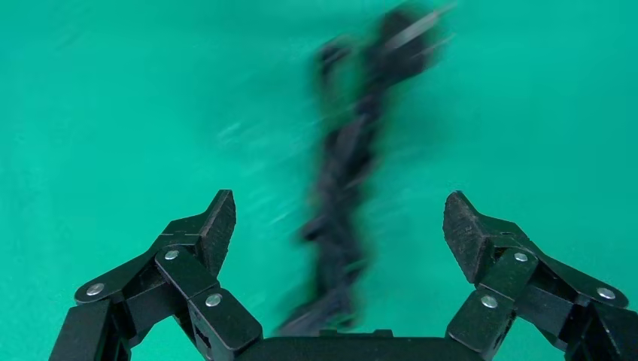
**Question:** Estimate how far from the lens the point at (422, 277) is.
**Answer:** 24.0cm

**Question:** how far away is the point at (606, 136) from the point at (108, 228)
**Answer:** 35.0cm

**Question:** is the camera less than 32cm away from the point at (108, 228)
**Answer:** yes

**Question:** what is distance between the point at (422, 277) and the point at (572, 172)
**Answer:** 12.5cm

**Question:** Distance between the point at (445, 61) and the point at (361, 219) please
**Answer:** 11.7cm

